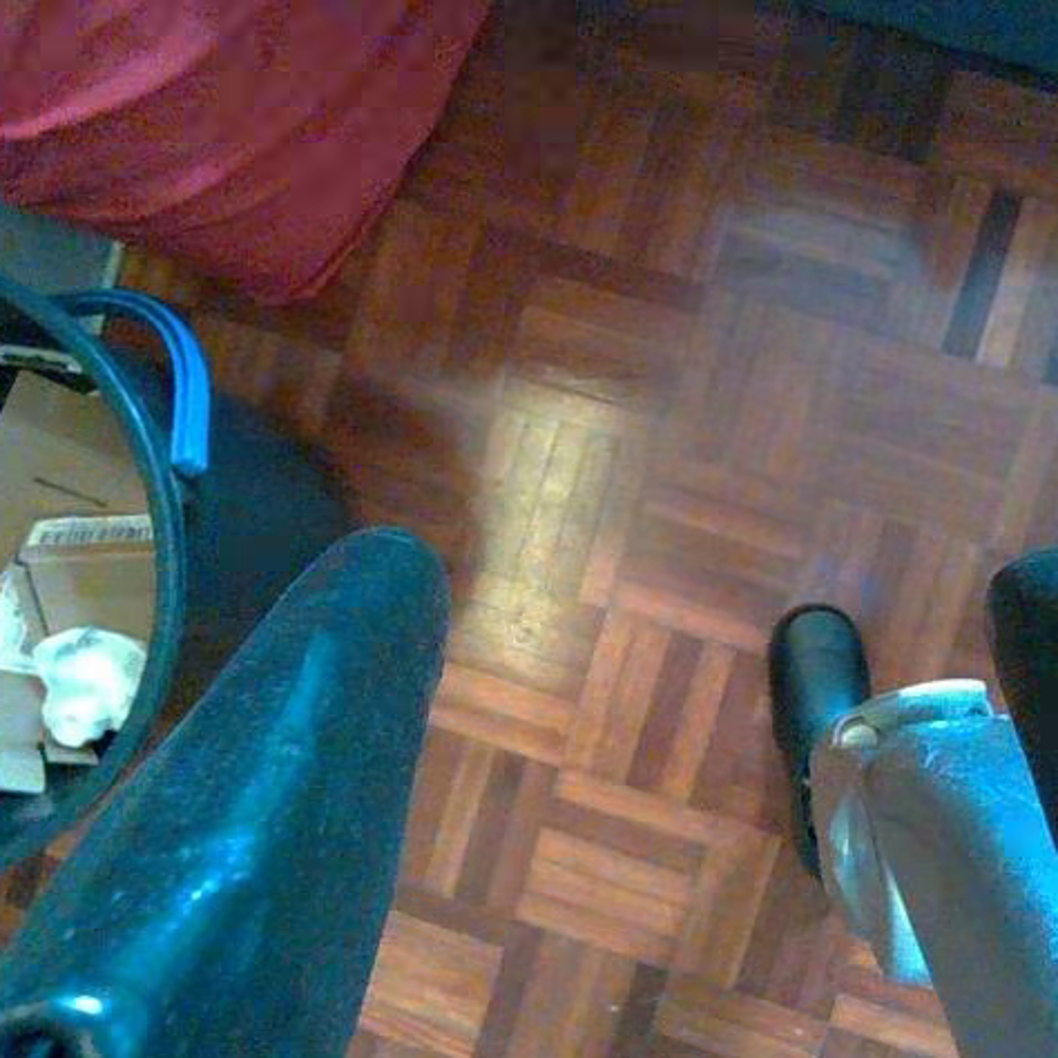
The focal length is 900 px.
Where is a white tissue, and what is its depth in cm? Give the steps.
Position in the image: (90, 668)
Opposite edges: (89, 628), (89, 739)
Apparent span = 739 - 628 = 111 px
Actual span ≈ 6.4 cm
Depth = focal length · actual span / apparent span = 900 · 6.4 / 111 = 51.9 cm
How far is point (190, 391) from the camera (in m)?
0.42
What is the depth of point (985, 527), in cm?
63.7
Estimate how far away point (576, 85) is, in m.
0.65
